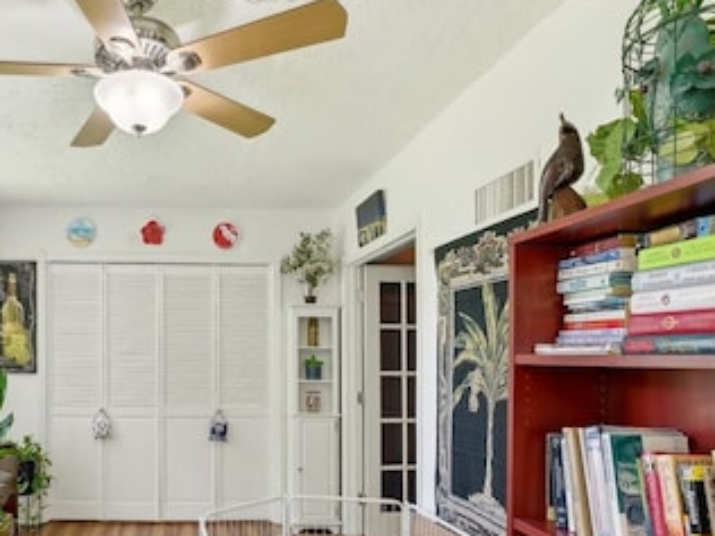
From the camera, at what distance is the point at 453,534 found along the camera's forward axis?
8.52 ft

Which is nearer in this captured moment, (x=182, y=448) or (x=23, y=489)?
(x=23, y=489)

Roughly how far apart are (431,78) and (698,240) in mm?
1609

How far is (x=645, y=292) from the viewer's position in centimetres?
131

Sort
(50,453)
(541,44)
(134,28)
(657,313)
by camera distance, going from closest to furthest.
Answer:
(657,313) < (134,28) < (541,44) < (50,453)

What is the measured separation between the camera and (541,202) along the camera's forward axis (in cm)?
165

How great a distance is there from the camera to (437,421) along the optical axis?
2.89 meters

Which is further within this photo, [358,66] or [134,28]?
[358,66]

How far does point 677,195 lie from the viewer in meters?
1.26

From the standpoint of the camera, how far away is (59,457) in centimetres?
405

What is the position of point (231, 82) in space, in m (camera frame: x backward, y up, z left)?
(-2.46, 0.74, 0.54)

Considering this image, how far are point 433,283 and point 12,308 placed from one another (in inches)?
125

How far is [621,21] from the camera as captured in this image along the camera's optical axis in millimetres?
1888

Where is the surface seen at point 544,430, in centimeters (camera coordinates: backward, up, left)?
(-158, -42, -45)

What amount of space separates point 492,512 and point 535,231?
4.33 ft

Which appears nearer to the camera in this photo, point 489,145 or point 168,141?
point 489,145

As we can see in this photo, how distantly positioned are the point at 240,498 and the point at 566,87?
3.64 metres

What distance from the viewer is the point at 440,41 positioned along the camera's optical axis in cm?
233

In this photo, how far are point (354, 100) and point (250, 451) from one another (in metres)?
2.87

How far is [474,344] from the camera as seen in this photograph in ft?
8.59

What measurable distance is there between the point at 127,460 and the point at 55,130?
103 inches

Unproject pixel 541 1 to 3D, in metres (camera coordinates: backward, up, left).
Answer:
(-2.13, 0.81, -0.53)

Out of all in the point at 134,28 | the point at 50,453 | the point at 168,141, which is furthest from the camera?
the point at 50,453
